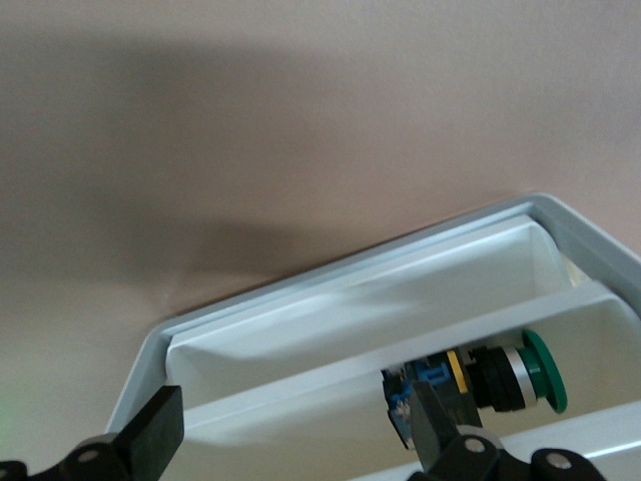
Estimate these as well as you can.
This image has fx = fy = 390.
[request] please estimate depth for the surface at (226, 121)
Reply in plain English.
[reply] 21.0 centimeters, roughly.
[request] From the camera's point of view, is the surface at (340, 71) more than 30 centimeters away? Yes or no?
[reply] No
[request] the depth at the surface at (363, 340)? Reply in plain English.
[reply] 26.8 centimeters, roughly.
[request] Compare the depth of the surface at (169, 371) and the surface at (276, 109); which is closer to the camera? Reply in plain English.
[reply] The surface at (276, 109), I think.
